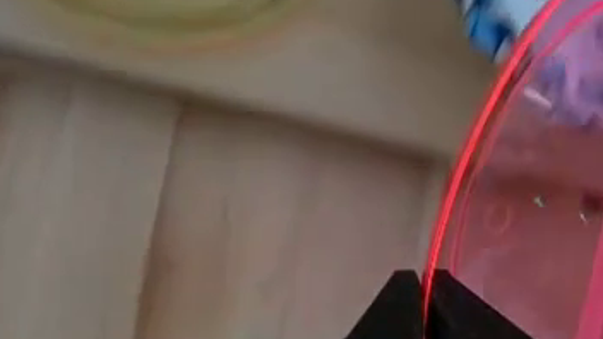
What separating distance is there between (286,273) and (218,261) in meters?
0.034

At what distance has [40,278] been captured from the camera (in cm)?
25.1

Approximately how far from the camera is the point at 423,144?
259 millimetres

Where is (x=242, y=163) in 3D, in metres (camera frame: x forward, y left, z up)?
(0.280, 0.028, 0.002)

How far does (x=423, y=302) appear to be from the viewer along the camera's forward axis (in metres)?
0.087

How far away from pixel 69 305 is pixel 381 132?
0.157 metres

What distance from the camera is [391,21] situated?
0.858 feet

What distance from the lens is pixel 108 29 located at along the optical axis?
0.761 ft

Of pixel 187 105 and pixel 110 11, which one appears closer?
pixel 110 11

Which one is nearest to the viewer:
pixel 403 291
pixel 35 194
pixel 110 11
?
pixel 403 291

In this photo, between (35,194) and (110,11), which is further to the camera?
(35,194)

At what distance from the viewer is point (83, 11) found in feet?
0.727

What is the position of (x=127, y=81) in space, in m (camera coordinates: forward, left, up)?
(0.271, 0.078, 0.040)

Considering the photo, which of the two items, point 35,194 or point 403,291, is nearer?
point 403,291

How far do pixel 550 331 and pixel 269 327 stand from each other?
149 mm

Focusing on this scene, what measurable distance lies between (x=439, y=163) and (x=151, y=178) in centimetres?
15.1

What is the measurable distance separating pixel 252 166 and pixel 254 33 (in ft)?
0.222

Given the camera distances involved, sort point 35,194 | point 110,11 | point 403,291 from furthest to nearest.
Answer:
1. point 35,194
2. point 110,11
3. point 403,291

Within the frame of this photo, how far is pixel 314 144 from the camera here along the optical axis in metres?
0.290

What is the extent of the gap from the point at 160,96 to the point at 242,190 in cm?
5.8

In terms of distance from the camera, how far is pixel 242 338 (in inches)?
10.54

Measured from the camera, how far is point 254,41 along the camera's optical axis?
0.798ft

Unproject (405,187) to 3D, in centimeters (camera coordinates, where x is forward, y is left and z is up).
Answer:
(30.0, -5.7, -1.0)
